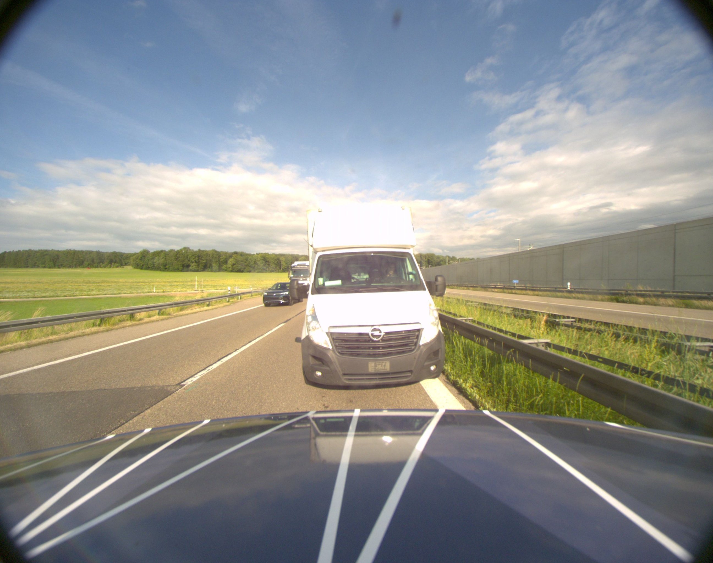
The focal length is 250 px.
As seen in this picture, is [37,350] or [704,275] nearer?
[37,350]

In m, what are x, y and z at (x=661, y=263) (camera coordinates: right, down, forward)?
(24.35, -1.65, 20.10)

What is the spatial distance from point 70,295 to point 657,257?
86.3 m

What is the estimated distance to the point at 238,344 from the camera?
7.01m

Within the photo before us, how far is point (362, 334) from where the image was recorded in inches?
118

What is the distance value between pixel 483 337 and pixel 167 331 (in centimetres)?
1080

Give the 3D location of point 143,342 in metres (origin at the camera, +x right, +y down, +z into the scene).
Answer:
(-6.71, 1.82, 7.84)

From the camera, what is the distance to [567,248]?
28.9m

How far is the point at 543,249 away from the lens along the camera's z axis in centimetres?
3244

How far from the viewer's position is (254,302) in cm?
2222

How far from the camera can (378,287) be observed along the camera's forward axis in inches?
193

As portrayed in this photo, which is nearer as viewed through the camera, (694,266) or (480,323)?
(480,323)

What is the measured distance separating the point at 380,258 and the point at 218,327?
28.1 feet

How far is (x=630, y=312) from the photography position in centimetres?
1232

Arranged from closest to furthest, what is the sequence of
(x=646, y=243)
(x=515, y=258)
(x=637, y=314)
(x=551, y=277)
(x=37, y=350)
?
(x=37, y=350) → (x=637, y=314) → (x=646, y=243) → (x=551, y=277) → (x=515, y=258)

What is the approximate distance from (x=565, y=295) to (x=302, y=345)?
1042 inches

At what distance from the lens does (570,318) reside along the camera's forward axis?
10639 mm

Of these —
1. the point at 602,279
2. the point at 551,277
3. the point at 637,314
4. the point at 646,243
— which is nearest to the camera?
the point at 637,314

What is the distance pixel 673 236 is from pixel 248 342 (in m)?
30.5

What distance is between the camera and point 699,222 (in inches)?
700

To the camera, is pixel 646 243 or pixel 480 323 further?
pixel 646 243

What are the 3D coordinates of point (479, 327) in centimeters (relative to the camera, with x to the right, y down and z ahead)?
(294, 104, 607)

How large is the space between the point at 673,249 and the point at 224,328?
1232 inches
